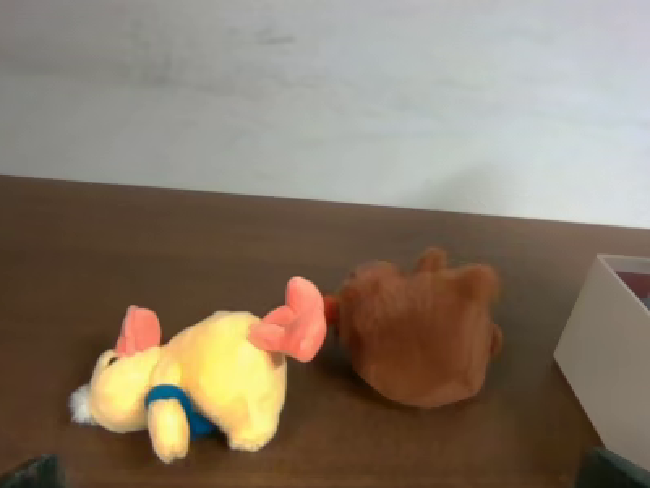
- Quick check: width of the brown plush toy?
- about 0.095 m
